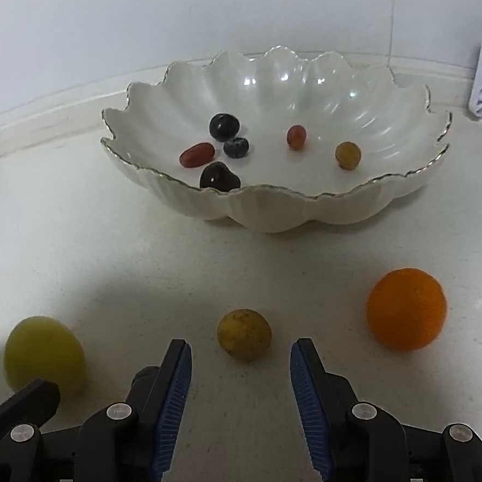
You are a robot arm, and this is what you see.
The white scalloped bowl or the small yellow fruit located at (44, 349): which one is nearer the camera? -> the small yellow fruit
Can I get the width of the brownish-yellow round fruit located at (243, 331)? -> 2.7 centimetres
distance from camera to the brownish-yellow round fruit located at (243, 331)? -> 16.0 centimetres
